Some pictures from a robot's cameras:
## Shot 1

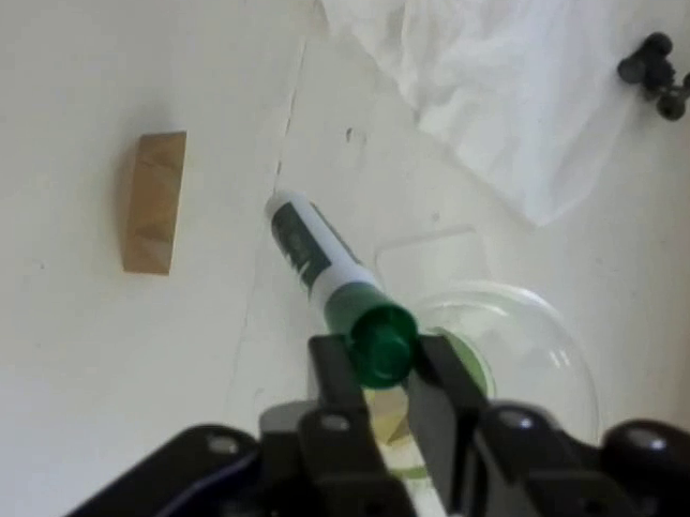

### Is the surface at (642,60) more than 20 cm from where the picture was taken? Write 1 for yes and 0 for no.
1

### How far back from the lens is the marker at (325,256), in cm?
20.6

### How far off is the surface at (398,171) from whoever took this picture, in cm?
38.7

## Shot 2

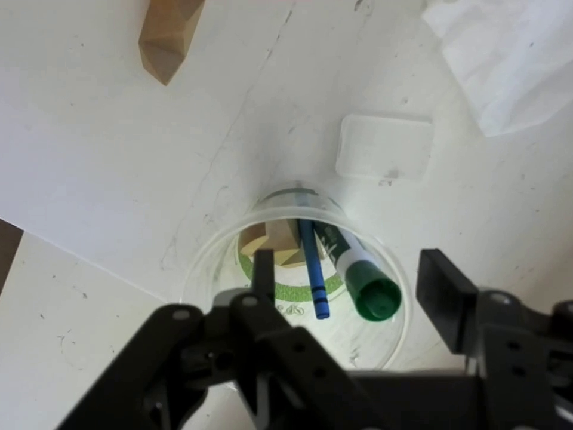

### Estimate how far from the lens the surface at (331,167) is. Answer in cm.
27.4

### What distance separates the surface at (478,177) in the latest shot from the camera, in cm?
27.6

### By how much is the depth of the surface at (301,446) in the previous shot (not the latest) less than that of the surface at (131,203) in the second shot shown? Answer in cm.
16.3

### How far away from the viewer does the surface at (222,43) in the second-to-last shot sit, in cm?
36.8

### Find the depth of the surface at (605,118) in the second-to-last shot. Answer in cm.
41.4

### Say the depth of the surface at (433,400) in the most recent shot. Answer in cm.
8.9

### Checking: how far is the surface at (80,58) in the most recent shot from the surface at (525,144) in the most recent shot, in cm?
26.7

